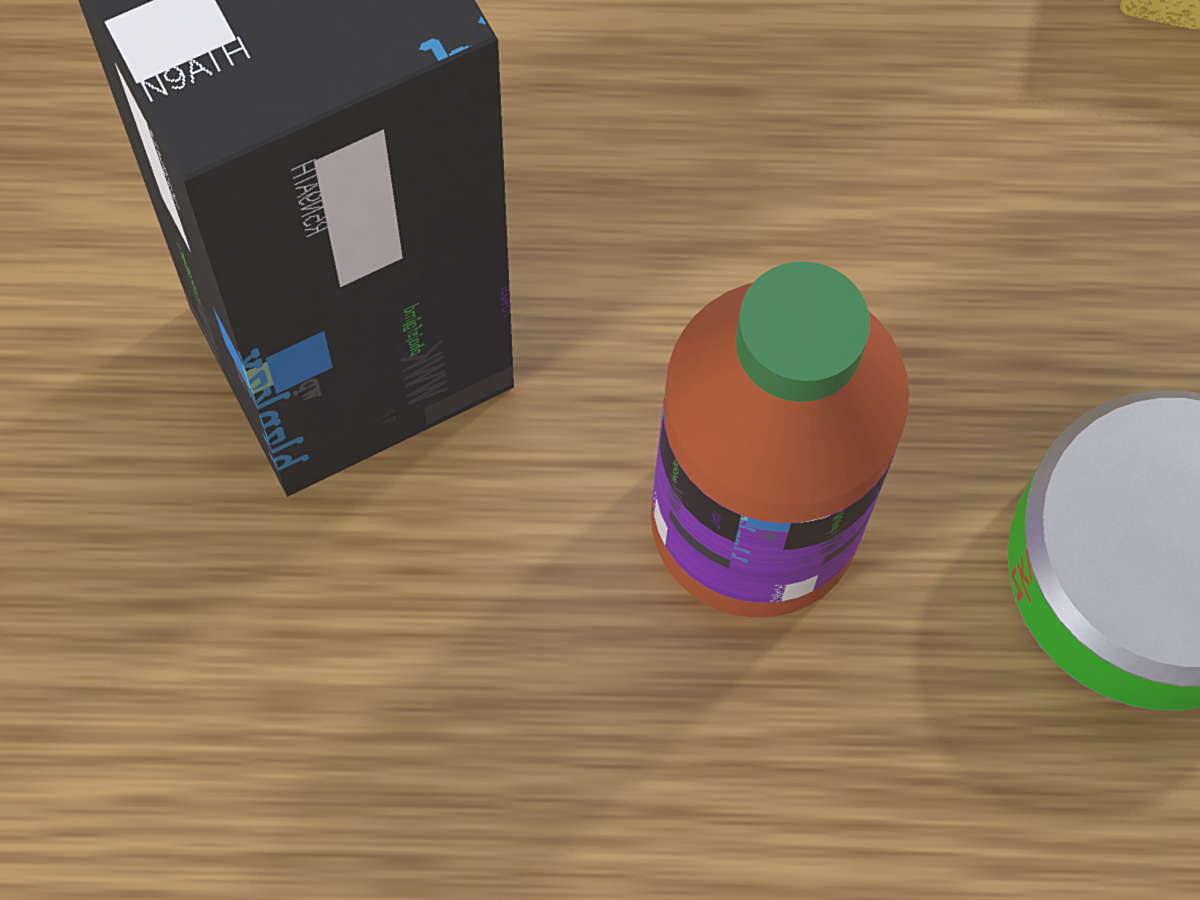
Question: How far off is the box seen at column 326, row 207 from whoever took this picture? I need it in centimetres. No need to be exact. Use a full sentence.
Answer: The z-distance from the camera to the box seen at column 326, row 207 is 52 centimetres.

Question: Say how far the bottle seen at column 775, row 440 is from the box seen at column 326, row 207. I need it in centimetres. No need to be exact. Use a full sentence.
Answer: A string stretched from the bottle seen at column 775, row 440 to the box seen at column 326, row 207 would measure 12 centimetres.

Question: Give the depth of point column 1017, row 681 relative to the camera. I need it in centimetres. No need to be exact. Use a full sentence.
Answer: The photo places point column 1017, row 681 at a depth of 65 centimetres.

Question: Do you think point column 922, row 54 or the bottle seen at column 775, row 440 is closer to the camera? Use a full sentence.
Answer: Of point column 922, row 54 and the bottle seen at column 775, row 440, nearest the camera position is the bottle seen at column 775, row 440.

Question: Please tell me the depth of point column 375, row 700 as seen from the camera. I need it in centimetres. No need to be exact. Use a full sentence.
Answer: The distance from the camera to point column 375, row 700 is 64 centimetres.

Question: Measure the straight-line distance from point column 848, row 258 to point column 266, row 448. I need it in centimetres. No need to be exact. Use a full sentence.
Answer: Point column 266, row 448 lies at a distance from point column 848, row 258 of about 18 centimetres.

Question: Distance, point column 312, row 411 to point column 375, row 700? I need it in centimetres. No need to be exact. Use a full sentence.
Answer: Going straight from point column 312, row 411 to point column 375, row 700 covers 8 centimetres.

